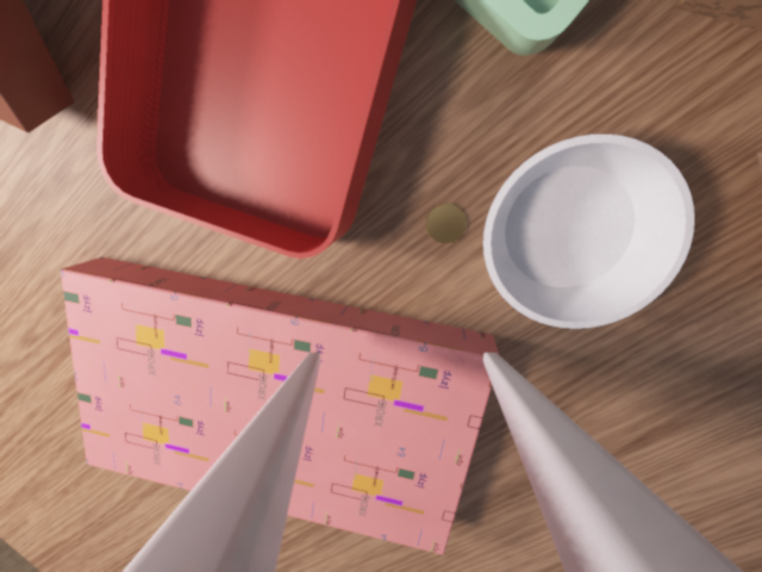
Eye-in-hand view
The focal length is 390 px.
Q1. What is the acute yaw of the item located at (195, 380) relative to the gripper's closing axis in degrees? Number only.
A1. 8

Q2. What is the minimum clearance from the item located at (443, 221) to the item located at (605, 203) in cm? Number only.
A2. 1.5

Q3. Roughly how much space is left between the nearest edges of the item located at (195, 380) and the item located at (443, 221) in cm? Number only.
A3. 4.2

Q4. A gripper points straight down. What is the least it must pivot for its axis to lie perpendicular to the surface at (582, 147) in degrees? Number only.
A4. 70

